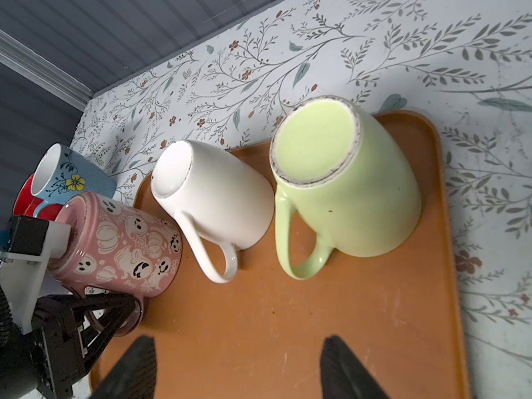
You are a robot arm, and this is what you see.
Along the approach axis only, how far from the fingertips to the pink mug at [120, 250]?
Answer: 0.182 m
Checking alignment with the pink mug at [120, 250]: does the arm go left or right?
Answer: left
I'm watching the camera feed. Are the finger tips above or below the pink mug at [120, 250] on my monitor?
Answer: below
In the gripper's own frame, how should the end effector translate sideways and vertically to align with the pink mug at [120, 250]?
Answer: 0.123 m left, 0.109 m down
